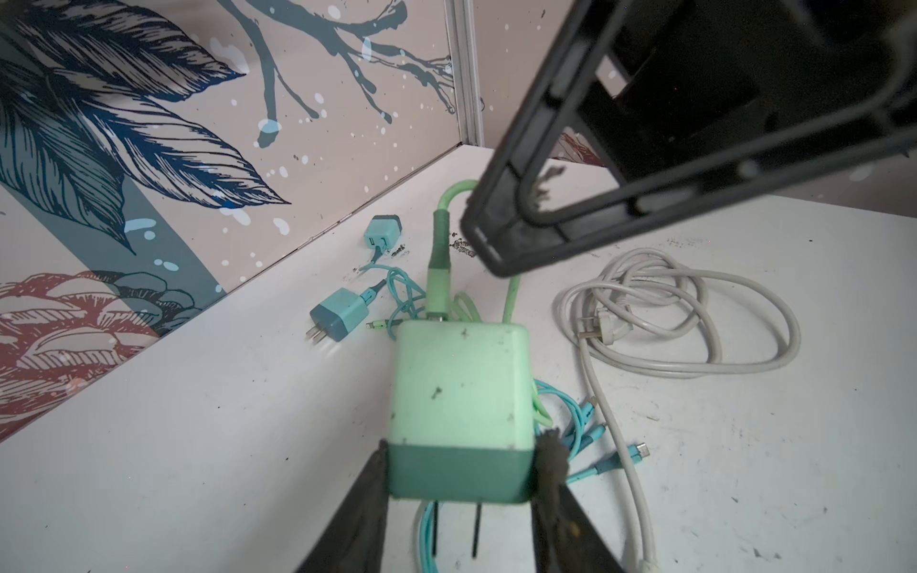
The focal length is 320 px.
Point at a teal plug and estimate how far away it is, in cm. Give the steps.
Position in the image: (342, 311)
Endpoints: (333, 294), (358, 324)
Span in the image = sqrt((358 - 333)^2 + (324 - 294)^2) = 39 px
Actual span ≈ 4.3 cm
Distance = focal length * actual span / span in the image = 320 * 4.3 / 39 = 35.3 cm
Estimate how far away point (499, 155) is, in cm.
6.4
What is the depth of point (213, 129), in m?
0.408
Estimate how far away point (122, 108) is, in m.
0.344
